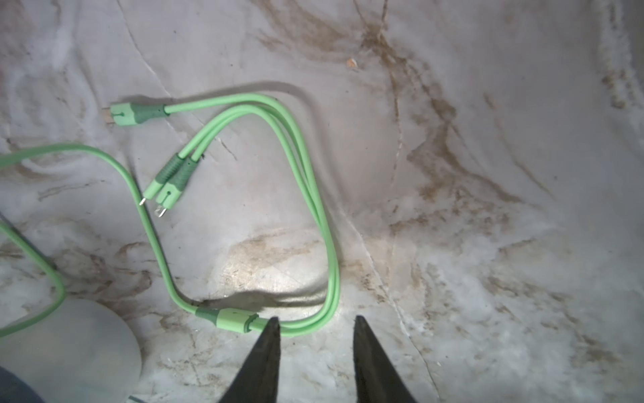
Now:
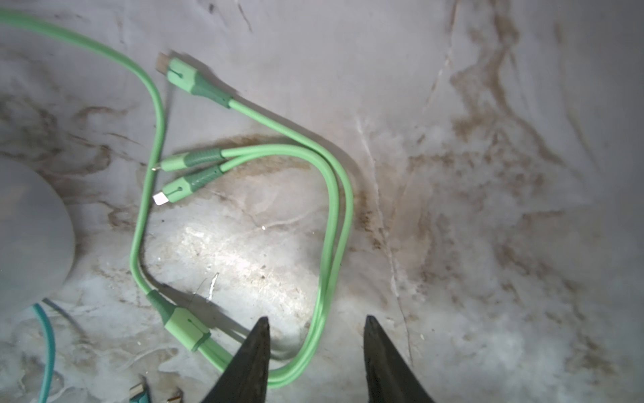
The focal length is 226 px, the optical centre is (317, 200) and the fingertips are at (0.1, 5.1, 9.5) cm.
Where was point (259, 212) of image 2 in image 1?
[278, 294]
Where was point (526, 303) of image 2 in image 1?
[522, 318]
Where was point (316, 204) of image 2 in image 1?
[323, 278]
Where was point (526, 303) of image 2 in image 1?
[521, 318]
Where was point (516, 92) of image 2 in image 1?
[466, 154]
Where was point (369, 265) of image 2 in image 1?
[378, 316]
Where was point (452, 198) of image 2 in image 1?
[435, 248]
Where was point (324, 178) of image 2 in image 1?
[324, 257]
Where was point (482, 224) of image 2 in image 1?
[465, 264]
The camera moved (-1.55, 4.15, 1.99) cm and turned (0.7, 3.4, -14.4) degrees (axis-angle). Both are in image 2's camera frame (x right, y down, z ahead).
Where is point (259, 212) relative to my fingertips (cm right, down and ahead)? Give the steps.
In image 1: (278, 294)
Lens distortion: small, but non-square pixels can throw off triangulation
Depth by eye ≈ 11.8 cm
Right of the camera = (x − centre x) × depth ÷ focal length = (259 − 317) × 11.8 ÷ 226 = -3.0 cm
Down from the camera = (y − centre y) × depth ÷ focal length = (212 − 200) × 11.8 ÷ 226 = 0.6 cm
From the fingertips = (right, down, depth) − fingertips = (-3.0, 0.6, 11.8) − (0.1, 5.1, 9.5) = (-3.1, -4.5, 2.3) cm
Is that point where the fingertips would close? no
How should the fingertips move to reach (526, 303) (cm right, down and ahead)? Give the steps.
In image 1: (522, 318)
Lens distortion: small
Without the rotation = (522, 318) rotated by (-0.7, -3.4, 14.4) degrees = (466, 360)
Parallax in x = 466 − 526 = -60 px
Pixels from centre = 466 − 317 = 149 px
Depth = (focal length × move right − pixels from centre × move ahead) ÷ parallax = (226 × (-1.55) − 149 × 1.99) ÷ (-60) = (-350.3 − 296.51) ÷ (-60) = -646.81 ÷ (-60) = 10.8 cm
Right of the camera ≈ 10.1 cm
Down from the camera ≈ 4.6 cm
From the fingertips = (right, down, depth) − fingertips = (10.1, 4.6, 10.8) − (0.1, 5.1, 9.5) = (10.0, -0.5, 1.3) cm
Is that point where the fingertips would close? no
